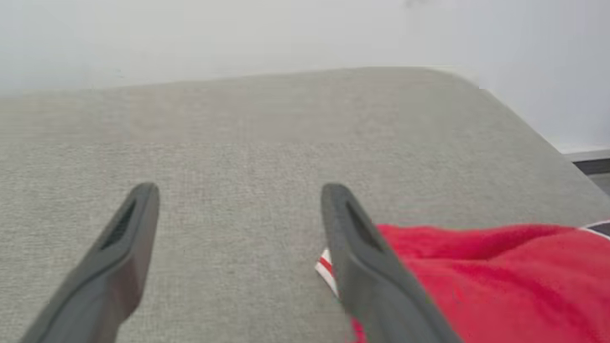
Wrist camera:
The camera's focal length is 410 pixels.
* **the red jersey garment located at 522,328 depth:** 18 cm
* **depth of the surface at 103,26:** 51 cm
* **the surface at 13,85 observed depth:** 53 cm
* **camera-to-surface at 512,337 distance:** 18 cm
